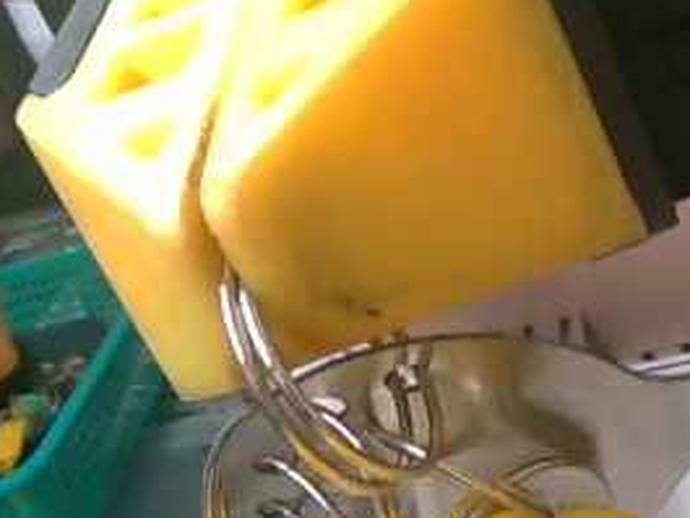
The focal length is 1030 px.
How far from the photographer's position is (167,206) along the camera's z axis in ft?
0.264

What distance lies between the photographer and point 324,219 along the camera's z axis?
7.9cm

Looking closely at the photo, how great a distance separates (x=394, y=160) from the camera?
0.263 feet

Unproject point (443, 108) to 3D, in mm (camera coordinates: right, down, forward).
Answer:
(8, -12, 81)

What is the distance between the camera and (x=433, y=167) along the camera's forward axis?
0.267 ft

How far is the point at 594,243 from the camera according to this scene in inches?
3.48

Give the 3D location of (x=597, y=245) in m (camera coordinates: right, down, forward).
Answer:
(0.022, -0.001, 0.089)

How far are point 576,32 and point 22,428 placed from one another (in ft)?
2.361

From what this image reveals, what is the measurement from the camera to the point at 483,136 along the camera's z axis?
83mm

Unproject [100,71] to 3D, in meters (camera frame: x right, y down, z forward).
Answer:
(-0.024, -0.019, 0.107)

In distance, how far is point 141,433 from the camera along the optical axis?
34.95 inches

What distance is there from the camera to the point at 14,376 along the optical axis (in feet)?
2.840

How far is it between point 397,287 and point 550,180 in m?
0.016

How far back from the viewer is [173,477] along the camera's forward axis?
2.706 ft
